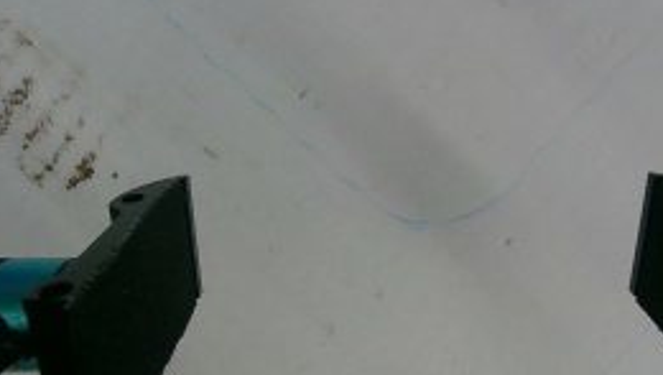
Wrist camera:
<question>Which is nearer to us in this shot, pixel column 654, row 299 or the brown smudges located at column 21, row 113?</question>
<answer>Pixel column 654, row 299, I think.</answer>
<question>Which is nearer to us in this shot, pixel column 110, row 304 or pixel column 342, row 159?</question>
<answer>Pixel column 110, row 304, I think.</answer>
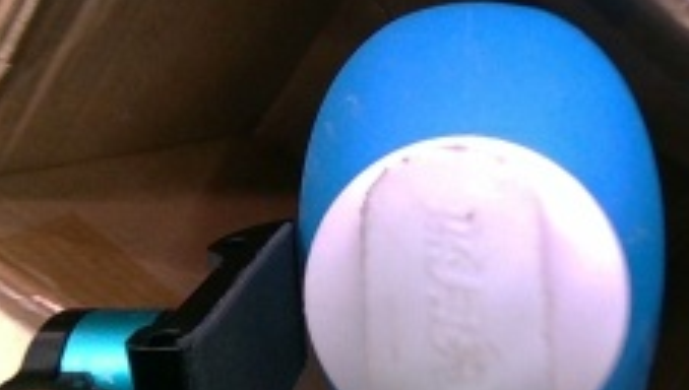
<question>Which is nearer to us in this shot, pixel column 62, row 300 or pixel column 141, row 80?</question>
<answer>Pixel column 62, row 300, I think.</answer>
<question>Which is nearer to us in this shot, pixel column 157, row 175 or pixel column 74, row 7?</question>
<answer>Pixel column 74, row 7, I think.</answer>
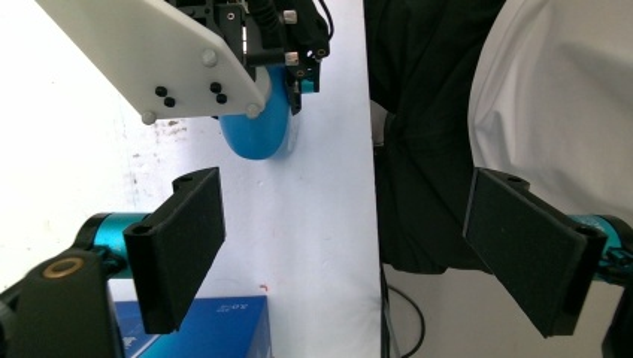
<question>Which is nearer to us in this shot, pixel column 293, row 172 or pixel column 618, row 163?</question>
<answer>Pixel column 618, row 163, I think.</answer>
<question>Which is nearer to us in this shot, pixel column 126, row 35 or the bottle located at column 257, row 130?</question>
<answer>Pixel column 126, row 35, I think.</answer>
